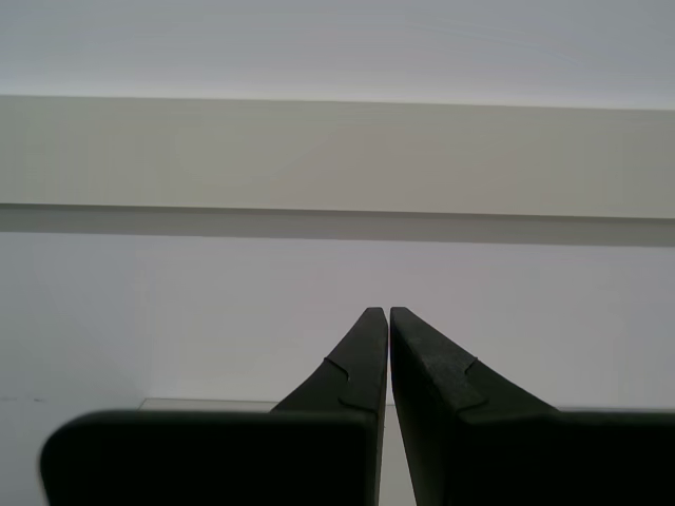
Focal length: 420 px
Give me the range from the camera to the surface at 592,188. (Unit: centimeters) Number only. 47.6
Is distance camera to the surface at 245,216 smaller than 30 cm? no
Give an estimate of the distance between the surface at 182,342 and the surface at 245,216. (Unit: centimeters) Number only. 19.2
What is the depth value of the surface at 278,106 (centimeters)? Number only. 42.7
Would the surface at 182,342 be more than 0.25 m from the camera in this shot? yes
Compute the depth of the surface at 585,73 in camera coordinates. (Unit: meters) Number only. 0.459
